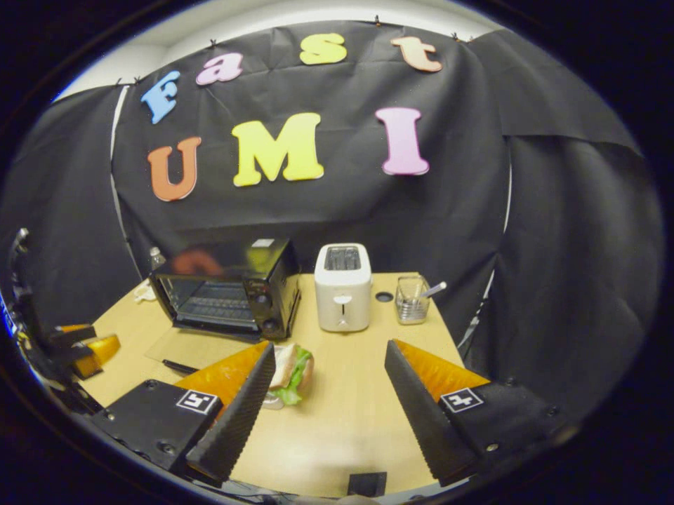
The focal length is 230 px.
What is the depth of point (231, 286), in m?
0.611
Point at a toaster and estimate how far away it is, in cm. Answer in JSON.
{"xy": [342, 274], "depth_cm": 46.3}
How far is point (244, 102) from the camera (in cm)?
67.9
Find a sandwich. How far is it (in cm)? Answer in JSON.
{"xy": [293, 374], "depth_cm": 29.8}
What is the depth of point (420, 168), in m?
0.691
